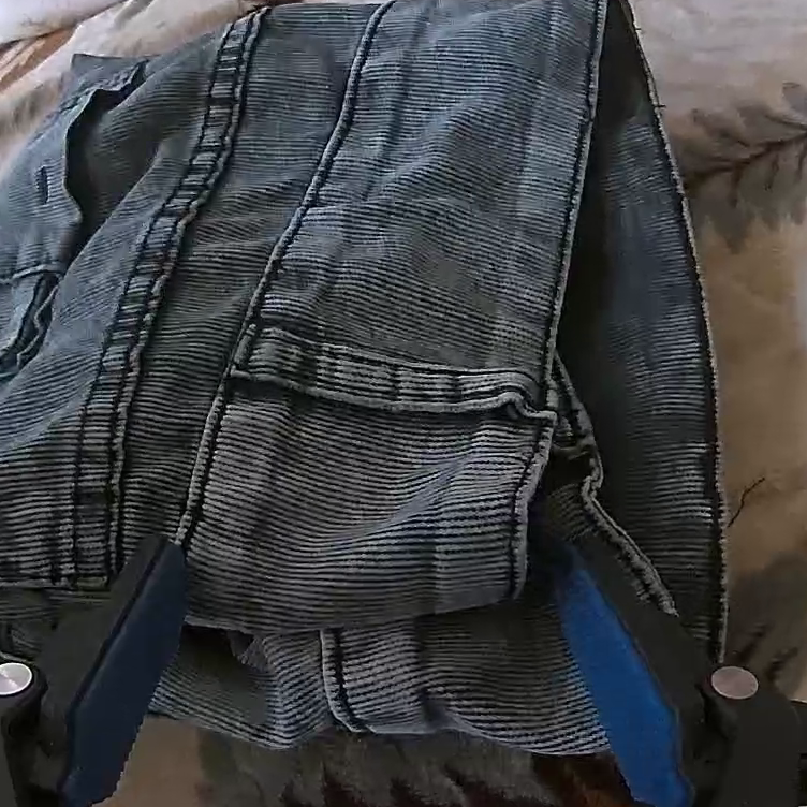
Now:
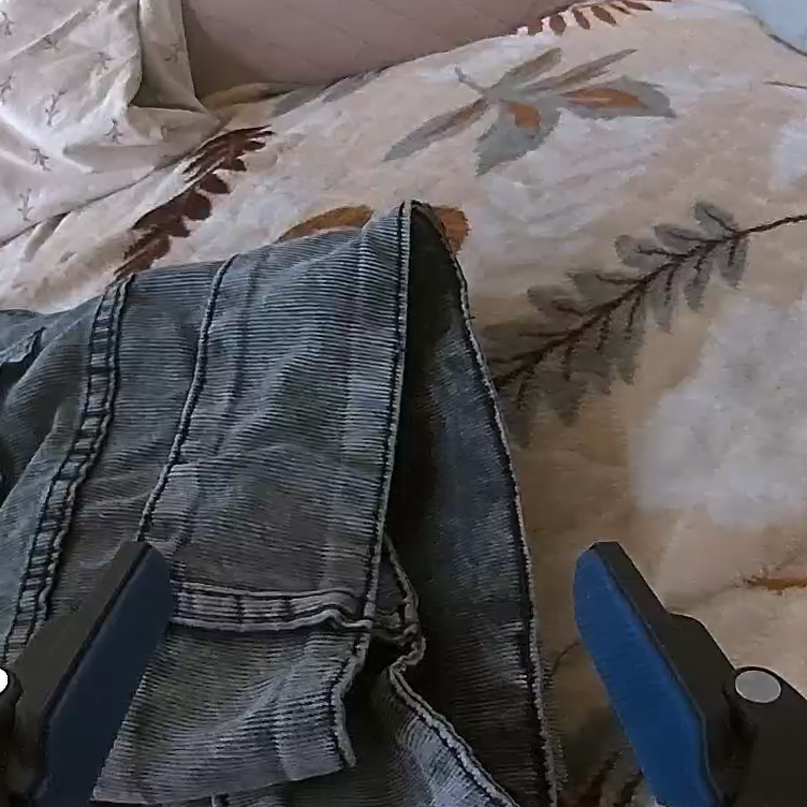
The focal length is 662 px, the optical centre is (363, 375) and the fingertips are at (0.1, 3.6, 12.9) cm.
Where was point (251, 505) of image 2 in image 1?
[410, 259]
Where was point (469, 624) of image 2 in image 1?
[644, 442]
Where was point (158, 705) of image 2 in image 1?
[281, 503]
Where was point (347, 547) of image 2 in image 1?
[520, 324]
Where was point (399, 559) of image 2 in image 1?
[563, 358]
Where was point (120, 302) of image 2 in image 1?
[253, 31]
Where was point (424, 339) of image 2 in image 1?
[607, 119]
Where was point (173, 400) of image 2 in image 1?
[311, 140]
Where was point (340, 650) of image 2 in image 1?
[519, 446]
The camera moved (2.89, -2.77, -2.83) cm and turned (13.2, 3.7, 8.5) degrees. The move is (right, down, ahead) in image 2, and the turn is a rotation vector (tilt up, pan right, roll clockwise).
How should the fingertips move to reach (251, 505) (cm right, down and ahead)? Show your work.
Match in image 1: (410, 259)
Lens distortion: small
Corrected for the turn = (410, 259) rotated by (-13.2, -3.7, -8.5) degrees = (361, 410)
Parallax in x = 361 - 251 = 110 px
Pixels from centre = 361 - 363 = -2 px
Depth = (focal length * move right - pixels from centre * move ahead) / parallax = (662 * 2.89 - (-2) * (-2.83)) / 110 = (1913.18 - 5.66) / 110 = 1907.52 / 110 = 17.3 cm
Right of the camera = (x - centre x) * depth / focal length = (251 - 363) * 17.3 / 662 = -2.9 cm
Down from the camera = (y - centre y) * depth / focal length = (505 - 375) * 17.3 / 662 = 3.4 cm
From the fingertips = (right, down, depth) - fingertips = (-2.9, 3.4, 17.3) - (0.1, 3.6, 12.9) = (-3.0, -0.2, 4.4) cm
Between the fingers? no
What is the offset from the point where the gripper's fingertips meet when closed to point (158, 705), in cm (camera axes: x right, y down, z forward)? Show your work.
Match in image 1: (281, 503)
Lens distortion: too large to triangulate
Estimated depth: about 13.6 cm
Right of the camera: about -4.8 cm
Down from the camera: about 7.7 cm
From the fingertips = (right, down, depth) - fingertips = (-4.8, 7.7, 13.6) - (0.1, 3.6, 12.9) = (-4.9, 4.1, 0.7) cm
Between the fingers? no
